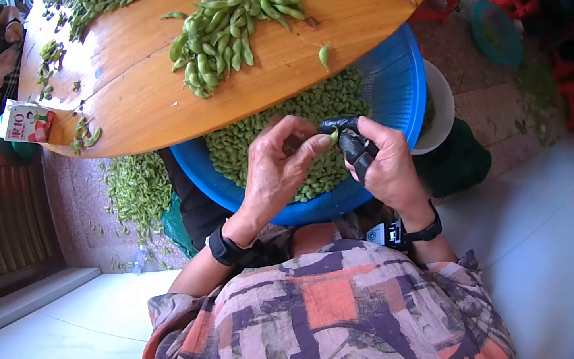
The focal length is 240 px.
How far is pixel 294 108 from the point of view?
0.402 metres

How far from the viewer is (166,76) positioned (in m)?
0.263

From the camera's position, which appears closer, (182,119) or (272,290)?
(272,290)

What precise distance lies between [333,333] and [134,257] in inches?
46.59

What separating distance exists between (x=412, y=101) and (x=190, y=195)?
0.393m

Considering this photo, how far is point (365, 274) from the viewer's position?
0.786 ft

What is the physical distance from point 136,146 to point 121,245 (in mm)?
1105

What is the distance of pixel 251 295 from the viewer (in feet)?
0.791

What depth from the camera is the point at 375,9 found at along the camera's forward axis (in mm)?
242

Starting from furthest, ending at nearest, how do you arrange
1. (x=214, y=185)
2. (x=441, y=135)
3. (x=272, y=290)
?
1. (x=441, y=135)
2. (x=214, y=185)
3. (x=272, y=290)

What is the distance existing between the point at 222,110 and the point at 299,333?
0.257 metres

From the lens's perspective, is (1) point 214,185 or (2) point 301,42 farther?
(1) point 214,185

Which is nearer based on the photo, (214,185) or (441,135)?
(214,185)

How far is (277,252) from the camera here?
0.321 meters

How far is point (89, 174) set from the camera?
1008 mm

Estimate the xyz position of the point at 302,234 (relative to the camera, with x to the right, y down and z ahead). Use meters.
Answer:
(0.022, 0.075, 0.331)

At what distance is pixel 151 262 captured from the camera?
40.88 inches

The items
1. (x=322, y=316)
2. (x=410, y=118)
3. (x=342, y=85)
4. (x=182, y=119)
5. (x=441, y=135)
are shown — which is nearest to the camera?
(x=322, y=316)

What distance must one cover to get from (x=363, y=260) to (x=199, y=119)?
24.9 centimetres

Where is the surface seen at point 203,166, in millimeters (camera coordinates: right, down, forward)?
(-138, -21, 387)

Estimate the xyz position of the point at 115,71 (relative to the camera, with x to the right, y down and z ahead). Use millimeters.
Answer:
(-250, -154, 264)

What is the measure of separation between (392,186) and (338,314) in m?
0.142

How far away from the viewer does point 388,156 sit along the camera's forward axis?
240mm
